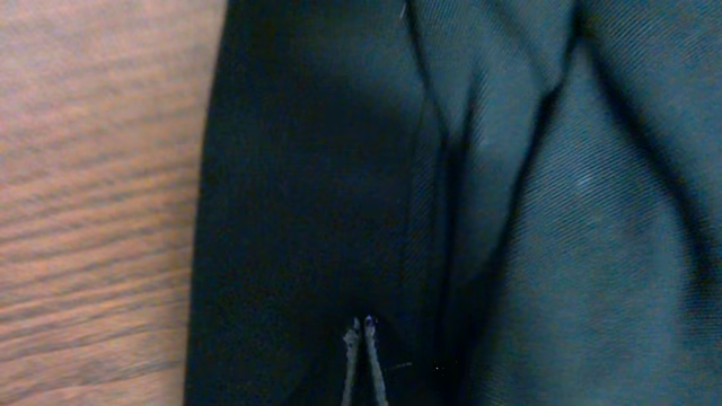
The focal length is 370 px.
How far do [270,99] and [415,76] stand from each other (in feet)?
0.136

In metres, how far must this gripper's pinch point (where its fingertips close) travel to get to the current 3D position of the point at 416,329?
0.016

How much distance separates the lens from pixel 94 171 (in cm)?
10.3

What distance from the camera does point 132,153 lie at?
0.104 m

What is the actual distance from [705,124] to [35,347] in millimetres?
184

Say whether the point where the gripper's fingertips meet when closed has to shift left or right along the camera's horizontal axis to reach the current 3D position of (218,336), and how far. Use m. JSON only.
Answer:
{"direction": "left", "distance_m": 0.039}

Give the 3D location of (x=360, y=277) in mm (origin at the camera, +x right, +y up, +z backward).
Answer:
(-1, -20, -101)

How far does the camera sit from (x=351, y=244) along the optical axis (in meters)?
0.101

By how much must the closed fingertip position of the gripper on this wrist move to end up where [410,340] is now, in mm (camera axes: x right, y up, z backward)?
(13, -3, -4)

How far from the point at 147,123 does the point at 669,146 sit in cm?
14.0

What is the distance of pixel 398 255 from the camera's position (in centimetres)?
10.0

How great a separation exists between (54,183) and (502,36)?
0.131 m

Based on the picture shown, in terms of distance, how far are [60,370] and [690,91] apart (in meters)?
0.180

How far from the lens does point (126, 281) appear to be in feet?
0.334

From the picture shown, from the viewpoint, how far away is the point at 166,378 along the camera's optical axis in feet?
0.331

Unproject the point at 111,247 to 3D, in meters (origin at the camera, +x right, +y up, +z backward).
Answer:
(-0.071, -0.012, -0.102)

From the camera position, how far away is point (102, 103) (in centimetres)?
10.5

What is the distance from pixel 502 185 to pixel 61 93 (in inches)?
4.98

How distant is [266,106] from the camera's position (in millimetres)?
103

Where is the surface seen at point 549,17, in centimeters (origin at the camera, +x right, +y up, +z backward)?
(5.1, 5.1, -9.9)

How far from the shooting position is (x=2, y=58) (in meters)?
0.104
